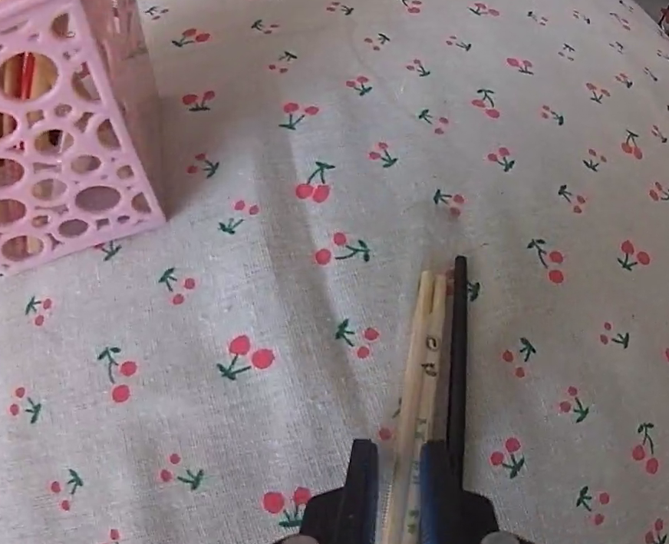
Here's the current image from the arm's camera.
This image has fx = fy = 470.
How far away does the point at column 141, row 392 sit from the point where this was shot?
[A] 13.0cm
[B] 2.7cm
[C] 5.9cm
=> A
Which is further off, the point at column 539, row 416 or the point at column 370, row 144?
[A] the point at column 539, row 416
[B] the point at column 370, row 144
=> B
depth of the point at column 350, row 391
[A] 13.3cm
[B] 6.7cm
=> A
Say the depth of the point at column 656, row 200.
[A] 7.9cm
[B] 17.4cm
=> B
